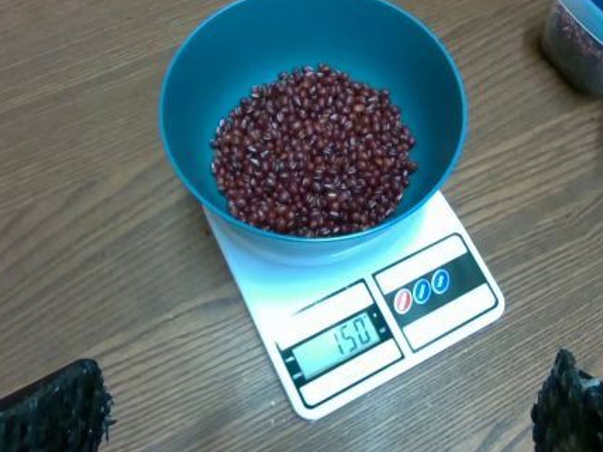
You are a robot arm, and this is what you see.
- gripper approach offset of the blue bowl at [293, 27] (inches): 9.9
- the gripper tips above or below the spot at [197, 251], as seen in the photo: below
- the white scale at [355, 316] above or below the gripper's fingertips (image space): above
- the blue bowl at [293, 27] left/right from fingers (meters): 0.025 left
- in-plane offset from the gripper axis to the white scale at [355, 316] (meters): 0.015 right and 0.107 down
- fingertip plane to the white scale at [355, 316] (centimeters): 16.4
